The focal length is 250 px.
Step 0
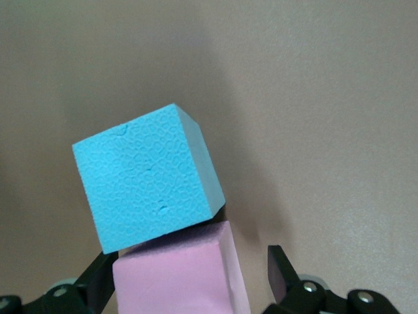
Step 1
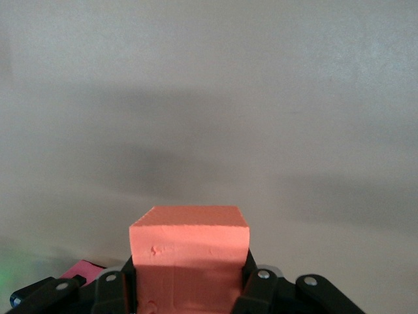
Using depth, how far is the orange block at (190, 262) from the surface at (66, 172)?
Approximately 0.368 metres.
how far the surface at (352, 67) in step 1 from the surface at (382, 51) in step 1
Approximately 0.032 metres.
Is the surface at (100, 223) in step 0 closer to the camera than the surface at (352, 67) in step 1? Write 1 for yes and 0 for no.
1
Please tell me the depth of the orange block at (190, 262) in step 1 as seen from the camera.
Approximately 0.122 metres.
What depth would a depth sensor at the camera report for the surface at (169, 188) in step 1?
Approximately 0.383 metres.
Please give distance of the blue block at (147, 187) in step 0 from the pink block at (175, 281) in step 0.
Approximately 0.048 metres.
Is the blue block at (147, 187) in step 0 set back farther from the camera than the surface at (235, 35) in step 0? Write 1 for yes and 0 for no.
0
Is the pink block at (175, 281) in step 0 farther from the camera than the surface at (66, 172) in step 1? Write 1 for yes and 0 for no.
0
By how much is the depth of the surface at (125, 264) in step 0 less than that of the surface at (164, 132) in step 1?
0.232 metres.
